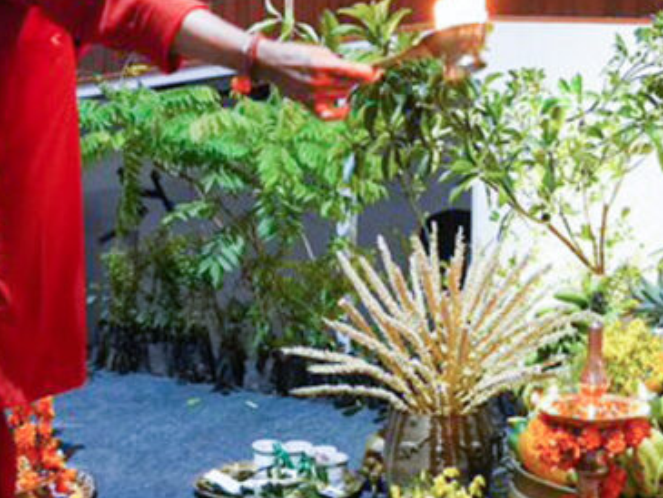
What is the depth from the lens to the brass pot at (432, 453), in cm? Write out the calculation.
Edges: (382, 446), (504, 440)
Real size across the view ≈ 29.6 cm
Size in the image = √((504 − 382)² + (446 − 440)²) = 122 px
Focal length ≈ 1790 px
Depth = focal length × real size ÷ size in the image = 1790 × 29.6 ÷ 122 = 434.3 cm
